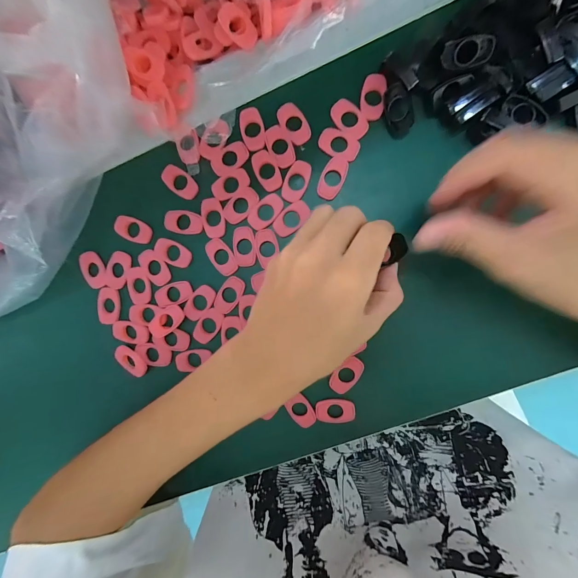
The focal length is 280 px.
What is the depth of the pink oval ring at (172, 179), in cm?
23.3
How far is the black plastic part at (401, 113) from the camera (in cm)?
21.0
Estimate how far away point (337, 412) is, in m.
0.23
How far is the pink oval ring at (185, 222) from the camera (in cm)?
23.4
